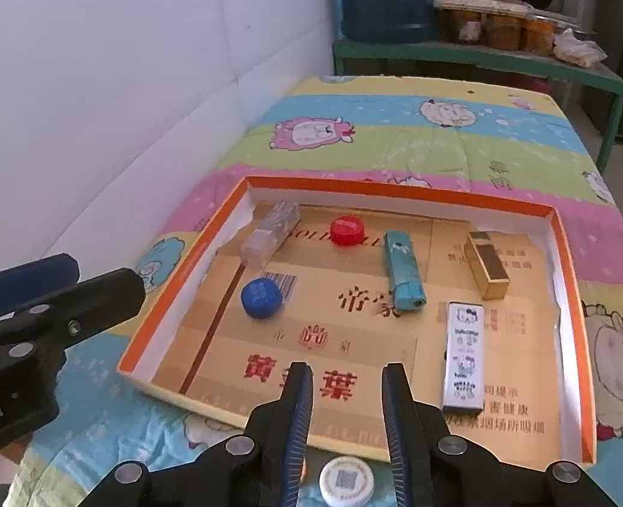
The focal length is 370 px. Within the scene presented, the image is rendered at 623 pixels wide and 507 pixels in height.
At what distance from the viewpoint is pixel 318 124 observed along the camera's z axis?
0.525 metres

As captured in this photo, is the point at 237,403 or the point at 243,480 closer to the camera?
the point at 243,480

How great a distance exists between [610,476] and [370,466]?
15.8 cm

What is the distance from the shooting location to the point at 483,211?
310 mm

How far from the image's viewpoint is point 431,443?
7.6cm

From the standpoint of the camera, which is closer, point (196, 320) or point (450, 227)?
point (196, 320)

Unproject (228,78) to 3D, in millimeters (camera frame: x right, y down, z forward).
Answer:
(-124, -252, 491)

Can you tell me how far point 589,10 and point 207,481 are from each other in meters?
2.299

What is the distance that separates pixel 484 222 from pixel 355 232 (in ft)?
0.396

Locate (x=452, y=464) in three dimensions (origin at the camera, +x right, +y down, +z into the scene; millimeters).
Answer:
(29, 45, 66)

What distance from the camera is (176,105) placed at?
39.8 centimetres

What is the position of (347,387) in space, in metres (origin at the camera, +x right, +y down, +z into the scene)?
(0.022, 0.086, 0.228)

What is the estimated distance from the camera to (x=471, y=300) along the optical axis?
0.258 m

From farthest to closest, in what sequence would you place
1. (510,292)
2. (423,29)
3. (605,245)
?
(423,29), (605,245), (510,292)

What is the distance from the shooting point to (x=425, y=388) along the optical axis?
8.58 inches

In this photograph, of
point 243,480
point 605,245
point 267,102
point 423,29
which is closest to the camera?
point 243,480

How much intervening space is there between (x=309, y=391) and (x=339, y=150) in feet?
1.275

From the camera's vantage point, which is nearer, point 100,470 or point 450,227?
point 100,470

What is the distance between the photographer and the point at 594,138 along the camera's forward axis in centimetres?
148.1

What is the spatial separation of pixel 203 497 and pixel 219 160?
0.485 m

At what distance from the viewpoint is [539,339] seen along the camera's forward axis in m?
0.226

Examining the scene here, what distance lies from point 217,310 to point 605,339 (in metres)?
0.308

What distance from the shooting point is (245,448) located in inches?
2.98
